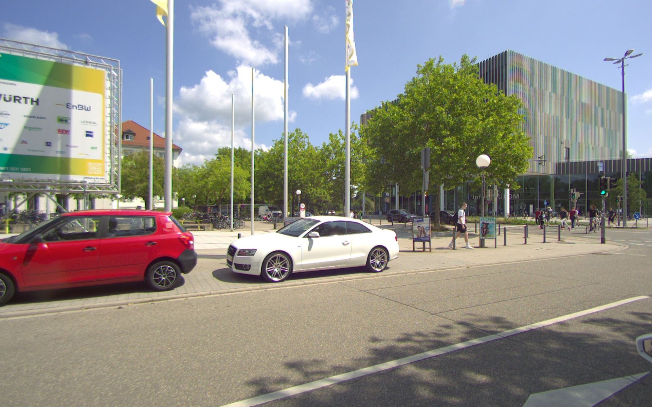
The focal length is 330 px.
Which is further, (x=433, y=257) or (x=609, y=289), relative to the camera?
(x=433, y=257)

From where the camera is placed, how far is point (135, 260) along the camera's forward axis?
616 cm

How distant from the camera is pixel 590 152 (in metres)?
71.7

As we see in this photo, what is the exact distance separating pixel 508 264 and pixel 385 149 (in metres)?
14.7

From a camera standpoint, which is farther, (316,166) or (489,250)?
(316,166)

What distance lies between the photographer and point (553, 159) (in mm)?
64613

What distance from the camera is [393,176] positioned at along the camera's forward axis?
87.6 ft

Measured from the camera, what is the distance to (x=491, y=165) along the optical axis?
1977 centimetres

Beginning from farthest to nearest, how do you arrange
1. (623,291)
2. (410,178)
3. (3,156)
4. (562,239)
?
(410,178) > (562,239) > (3,156) > (623,291)

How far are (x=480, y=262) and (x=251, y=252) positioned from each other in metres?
7.07

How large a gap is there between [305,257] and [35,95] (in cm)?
799

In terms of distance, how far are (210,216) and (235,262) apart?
21.3 metres

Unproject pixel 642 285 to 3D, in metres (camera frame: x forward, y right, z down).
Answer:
(6.71, 6.30, 1.53)

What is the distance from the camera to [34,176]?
8912 millimetres

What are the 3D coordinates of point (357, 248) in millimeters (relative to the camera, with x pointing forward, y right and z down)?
(8388, 729, 1016)

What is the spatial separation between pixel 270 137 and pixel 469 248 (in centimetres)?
3951

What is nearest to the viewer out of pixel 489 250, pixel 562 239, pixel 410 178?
pixel 489 250

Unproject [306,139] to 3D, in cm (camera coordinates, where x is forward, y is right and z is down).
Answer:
(4692, -308, -896)

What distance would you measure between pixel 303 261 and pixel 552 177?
7200cm

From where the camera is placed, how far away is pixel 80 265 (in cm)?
578

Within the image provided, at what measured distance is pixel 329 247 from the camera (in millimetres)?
7924

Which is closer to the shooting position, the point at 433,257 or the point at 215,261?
the point at 215,261

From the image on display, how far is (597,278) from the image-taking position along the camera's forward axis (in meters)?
7.42
